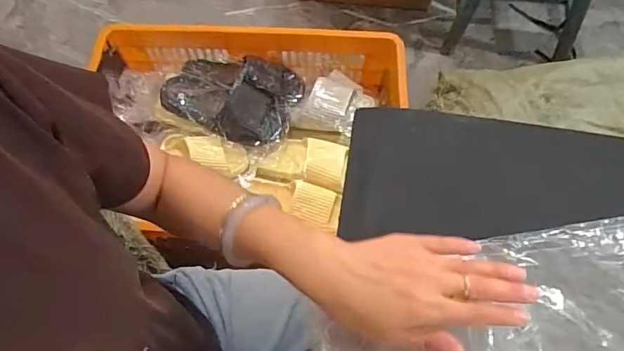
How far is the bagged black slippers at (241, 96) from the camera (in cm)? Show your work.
Endpoints: (160, 96), (304, 96)
Real size ≈ 30.1 cm
Size in the image = 304 - 160 = 144 px
Focal length ≈ 470 px
Distance from the camera = focal length × real size / size in the image = 470 × 30.1 / 144 = 98.2 cm
